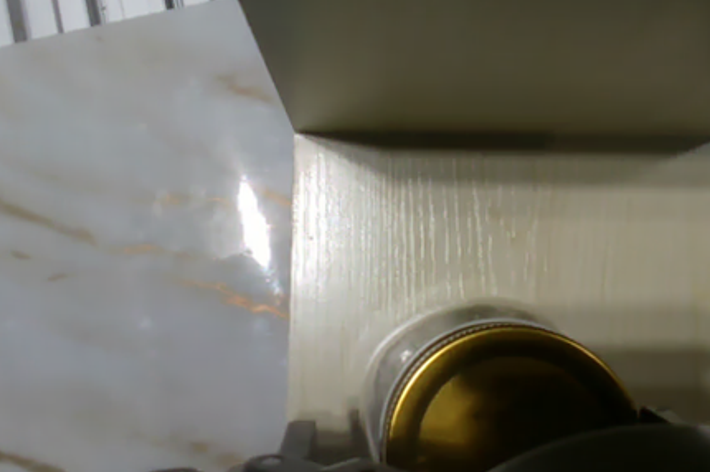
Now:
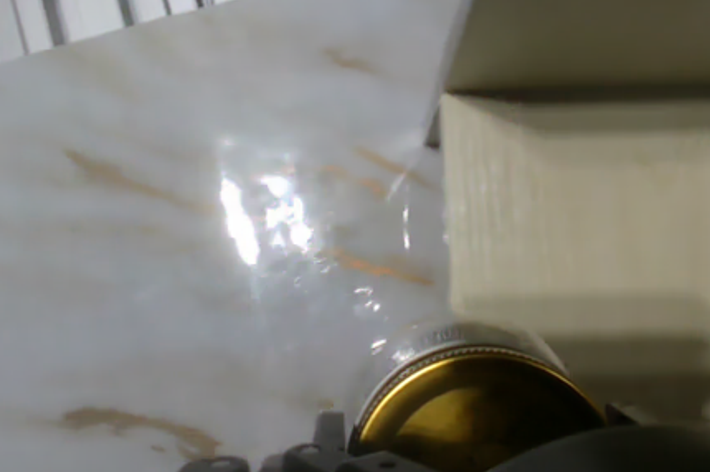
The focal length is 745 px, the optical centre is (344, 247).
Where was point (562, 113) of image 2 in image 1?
[415, 156]
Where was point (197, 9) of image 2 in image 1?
[89, 27]
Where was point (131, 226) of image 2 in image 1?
[4, 250]
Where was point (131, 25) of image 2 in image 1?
[21, 41]
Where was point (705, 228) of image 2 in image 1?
[556, 282]
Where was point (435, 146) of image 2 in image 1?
hidden
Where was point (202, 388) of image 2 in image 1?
[67, 423]
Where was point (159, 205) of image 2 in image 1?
[35, 229]
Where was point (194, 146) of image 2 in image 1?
[75, 169]
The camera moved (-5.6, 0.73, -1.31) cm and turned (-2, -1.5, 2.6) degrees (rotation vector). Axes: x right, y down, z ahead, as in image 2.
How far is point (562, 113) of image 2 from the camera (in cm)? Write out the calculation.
In image 1: (415, 156)
Lens distortion: small
With the camera's turn undone = (415, 156) rotated by (2, 1.5, -2.6) degrees = (430, 126)
Shift in x = 430 - 562 = -132 px
Pixels from centre = 430 - 344 = 86 px
Depth = (focal length * move right - pixels from centre * move ahead) / shift = (745 * (-5.6) - 86 * (-1.31)) / (-132) = (-4172 - (-112.66)) / (-132) = -4059.34 / (-132) = 30.8 cm
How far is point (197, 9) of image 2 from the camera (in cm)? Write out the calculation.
In image 1: (89, 27)
Lens distortion: small
With the camera's turn undone = (89, 27) rotated by (2, 1.5, -2.6) degrees = (98, 12)
Shift in x = 98 - 197 = -99 px
Pixels from centre = 98 - 344 = -246 px
Depth = (focal length * move right - pixels from centre * move ahead) / shift = (745 * (-5.6) - (-246) * (-1.31)) / (-99) = (-4172 - 322.26) / (-99) = -4494.26 / (-99) = 45.4 cm
